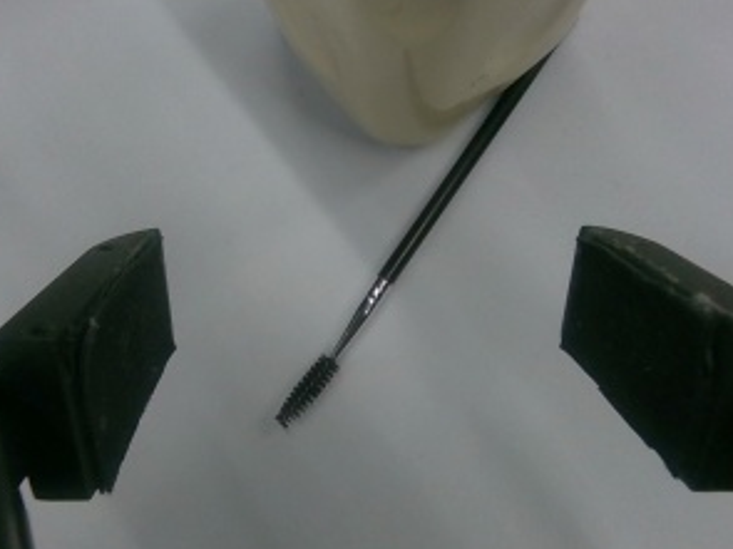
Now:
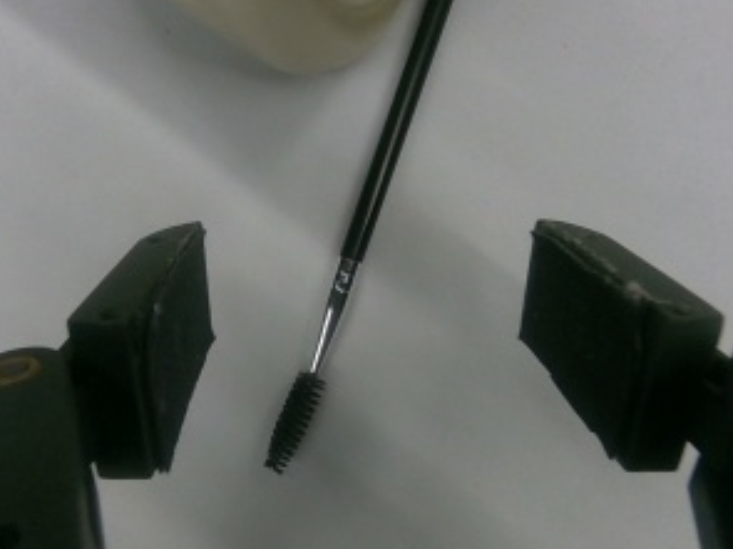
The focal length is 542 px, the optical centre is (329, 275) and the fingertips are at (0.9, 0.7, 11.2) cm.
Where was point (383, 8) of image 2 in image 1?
[454, 115]
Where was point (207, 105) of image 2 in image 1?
[313, 150]
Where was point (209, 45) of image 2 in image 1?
[326, 111]
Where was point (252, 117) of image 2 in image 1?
[342, 166]
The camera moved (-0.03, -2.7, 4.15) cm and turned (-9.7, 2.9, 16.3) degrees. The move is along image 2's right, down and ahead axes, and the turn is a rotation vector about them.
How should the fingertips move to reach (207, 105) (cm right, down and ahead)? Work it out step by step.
Same point in image 1: (313, 150)
Lens distortion: small
Corrected for the turn = (313, 150) rotated by (9.7, -2.9, -16.3) degrees = (234, 63)
Shift in y = 63 - 105 = -42 px
Pixels from centre = 63 - 275 = -212 px
Depth = (focal length * move down - pixels from centre * move ahead) / shift = (542 * (-2.7) - (-212) * 4.15) / (-42) = (-1463.4 - (-879.8)) / (-42) = -583.6 / (-42) = 13.9 cm
Right of the camera = (x - centre x) * depth / focal length = (207 - 329) * 13.9 / 542 = -3.1 cm
Down from the camera = (y - centre y) * depth / focal length = (105 - 275) * 13.9 / 542 = -4.4 cm
From the fingertips = (right, down, depth) - fingertips = (-3.1, -4.4, 13.9) - (0.9, 0.7, 11.2) = (-4.0, -5.1, 2.7) cm
Between the fingers? no
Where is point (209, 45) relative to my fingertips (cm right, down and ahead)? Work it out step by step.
Same point in image 1: (326, 111)
Lens distortion: small
Corrected for the turn = (326, 111) rotated by (9.7, -2.9, -16.3) degrees = (235, 17)
Shift in y = 17 - 45 = -28 px
Pixels from centre = 17 - 275 = -258 px
Depth = (focal length * move down - pixels from centre * move ahead) / shift = (542 * (-2.7) - (-258) * 4.15) / (-28) = (-1463.4 - (-1070.7)) / (-28) = -392.7 / (-28) = 14.0 cm
Right of the camera = (x - centre x) * depth / focal length = (209 - 329) * 14.0 / 542 = -3.1 cm
Down from the camera = (y - centre y) * depth / focal length = (45 - 275) * 14.0 / 542 = -5.9 cm
From the fingertips = (right, down, depth) - fingertips = (-3.1, -5.9, 14.0) - (0.9, 0.7, 11.2) = (-4.0, -6.6, 2.8) cm
Between the fingers? no
